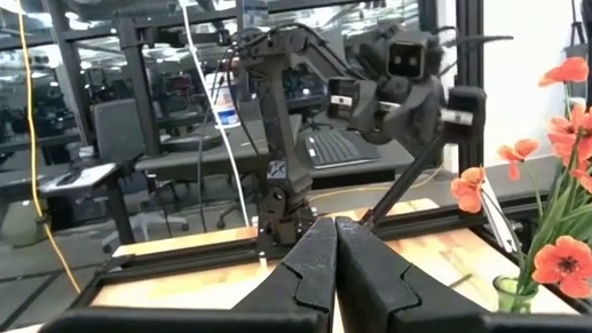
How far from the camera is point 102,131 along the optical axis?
315.4cm

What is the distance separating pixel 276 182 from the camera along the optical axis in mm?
675

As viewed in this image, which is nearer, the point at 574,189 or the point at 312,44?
the point at 574,189

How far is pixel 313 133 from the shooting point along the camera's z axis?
1.500m

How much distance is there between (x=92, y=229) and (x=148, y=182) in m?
2.812

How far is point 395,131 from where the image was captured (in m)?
0.446

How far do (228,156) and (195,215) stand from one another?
2.332 metres

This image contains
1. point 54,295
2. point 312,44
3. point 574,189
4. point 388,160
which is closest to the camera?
point 574,189

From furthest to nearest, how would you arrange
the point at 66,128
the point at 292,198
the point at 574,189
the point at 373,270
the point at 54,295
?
the point at 66,128 → the point at 54,295 → the point at 292,198 → the point at 574,189 → the point at 373,270

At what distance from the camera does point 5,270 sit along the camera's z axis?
283.3 cm

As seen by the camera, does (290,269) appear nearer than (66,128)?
Yes

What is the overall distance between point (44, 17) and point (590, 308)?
4.290 m

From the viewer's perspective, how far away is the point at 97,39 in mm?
3437

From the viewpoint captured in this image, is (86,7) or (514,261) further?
(86,7)

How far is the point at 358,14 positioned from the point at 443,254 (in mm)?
3700

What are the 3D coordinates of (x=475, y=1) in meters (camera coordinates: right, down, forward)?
(0.308, -0.283, 0.640)

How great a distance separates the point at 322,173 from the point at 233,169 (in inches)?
10.24

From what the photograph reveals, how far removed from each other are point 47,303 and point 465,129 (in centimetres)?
278.0

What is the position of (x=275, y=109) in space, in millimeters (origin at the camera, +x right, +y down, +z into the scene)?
(-36, -98, 639)

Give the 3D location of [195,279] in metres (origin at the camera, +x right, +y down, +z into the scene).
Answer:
(-0.189, 0.213, 0.688)

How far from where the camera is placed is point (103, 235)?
3.362 m

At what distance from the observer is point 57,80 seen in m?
3.530

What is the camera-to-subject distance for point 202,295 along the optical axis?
2.083ft
